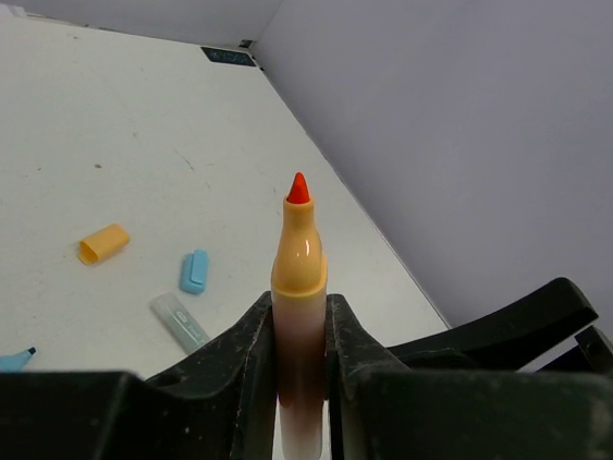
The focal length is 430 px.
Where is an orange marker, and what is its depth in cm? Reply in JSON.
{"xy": [298, 251], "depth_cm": 10.3}
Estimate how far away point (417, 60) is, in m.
0.668
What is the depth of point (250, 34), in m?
0.799
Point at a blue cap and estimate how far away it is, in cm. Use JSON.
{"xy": [194, 271], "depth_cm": 43.1}
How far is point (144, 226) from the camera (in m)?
0.443
